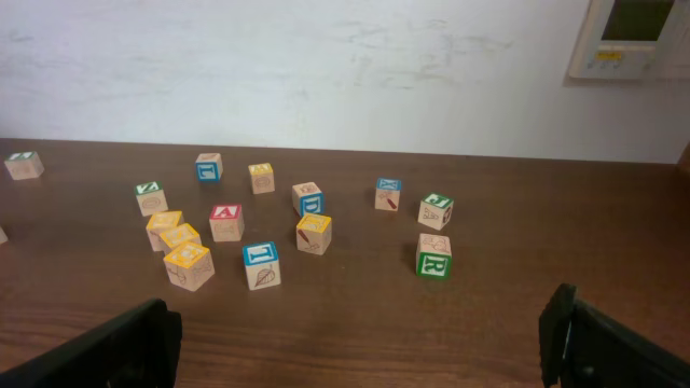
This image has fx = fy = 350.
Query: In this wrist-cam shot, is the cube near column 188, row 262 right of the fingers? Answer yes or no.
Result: no
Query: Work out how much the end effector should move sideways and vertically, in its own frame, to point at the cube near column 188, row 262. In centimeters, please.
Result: left: 14.2 and down: 11.9
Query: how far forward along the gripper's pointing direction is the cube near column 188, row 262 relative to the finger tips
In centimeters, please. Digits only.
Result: 19.1
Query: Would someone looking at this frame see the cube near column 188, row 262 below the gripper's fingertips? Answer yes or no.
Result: no
